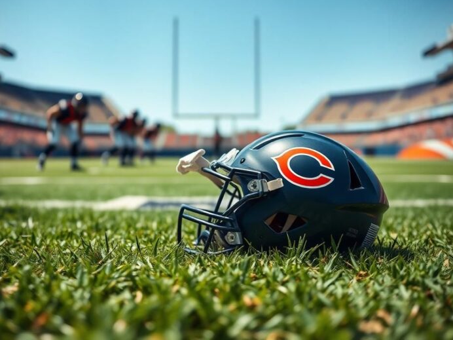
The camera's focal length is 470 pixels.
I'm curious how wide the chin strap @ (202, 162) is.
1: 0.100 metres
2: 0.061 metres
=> 2: 0.061 metres
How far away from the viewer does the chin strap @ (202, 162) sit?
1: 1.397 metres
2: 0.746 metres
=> 2: 0.746 metres
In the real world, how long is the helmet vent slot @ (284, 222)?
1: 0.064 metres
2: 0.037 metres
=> 1: 0.064 metres
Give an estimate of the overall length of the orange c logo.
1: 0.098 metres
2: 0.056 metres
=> 1: 0.098 metres
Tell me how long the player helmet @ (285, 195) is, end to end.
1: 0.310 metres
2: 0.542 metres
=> 1: 0.310 metres
